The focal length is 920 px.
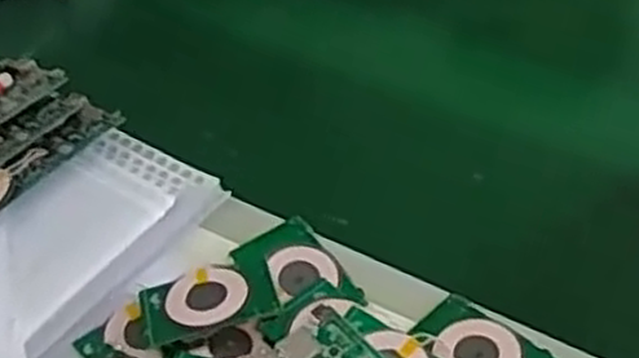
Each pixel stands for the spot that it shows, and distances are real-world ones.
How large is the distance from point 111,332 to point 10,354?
0.047 m

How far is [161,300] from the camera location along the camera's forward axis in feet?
1.400

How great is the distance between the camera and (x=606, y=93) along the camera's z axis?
3.125ft

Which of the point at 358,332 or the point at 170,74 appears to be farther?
the point at 170,74

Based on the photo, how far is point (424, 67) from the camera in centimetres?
92.6

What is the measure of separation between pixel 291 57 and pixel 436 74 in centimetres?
16.2

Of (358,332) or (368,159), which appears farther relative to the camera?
(368,159)

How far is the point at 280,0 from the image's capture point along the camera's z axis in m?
0.824

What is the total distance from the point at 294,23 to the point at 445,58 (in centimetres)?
17.2

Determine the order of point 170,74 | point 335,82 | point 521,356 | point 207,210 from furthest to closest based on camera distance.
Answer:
point 335,82 > point 170,74 > point 207,210 > point 521,356

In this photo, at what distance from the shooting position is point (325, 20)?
857 millimetres

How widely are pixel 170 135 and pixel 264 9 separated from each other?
0.138 meters

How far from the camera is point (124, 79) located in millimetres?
746

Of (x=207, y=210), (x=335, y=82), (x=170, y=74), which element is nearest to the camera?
(x=207, y=210)

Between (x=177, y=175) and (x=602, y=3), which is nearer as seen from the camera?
(x=177, y=175)

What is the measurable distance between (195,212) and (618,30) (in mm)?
611

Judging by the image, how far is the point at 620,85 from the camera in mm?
948

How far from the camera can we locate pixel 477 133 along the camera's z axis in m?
0.959

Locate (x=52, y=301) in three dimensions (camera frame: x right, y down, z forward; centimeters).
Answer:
(-12.0, 5.5, 41.2)

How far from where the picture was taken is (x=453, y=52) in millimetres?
922

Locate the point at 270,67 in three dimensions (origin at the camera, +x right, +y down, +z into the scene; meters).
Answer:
(-0.044, -0.100, 0.841)

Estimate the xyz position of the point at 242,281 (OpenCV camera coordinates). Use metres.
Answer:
(-0.036, 0.047, 0.424)

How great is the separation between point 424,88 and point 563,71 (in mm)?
147
